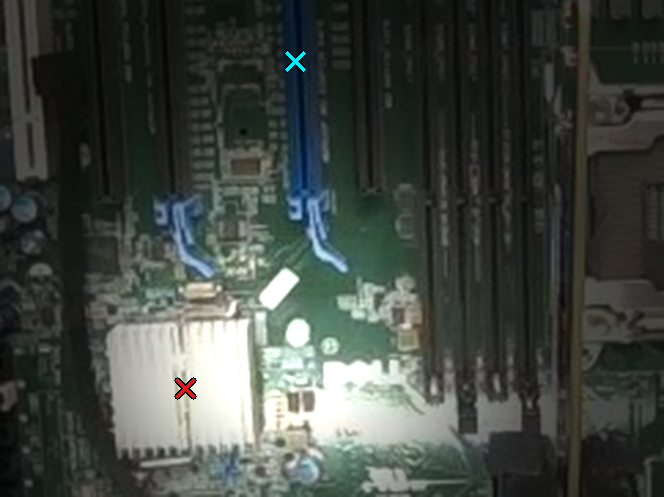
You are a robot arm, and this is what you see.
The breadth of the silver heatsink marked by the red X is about five centimetres.
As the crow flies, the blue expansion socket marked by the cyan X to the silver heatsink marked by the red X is eleven centimetres.
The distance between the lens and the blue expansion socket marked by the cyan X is thirty-four centimetres.
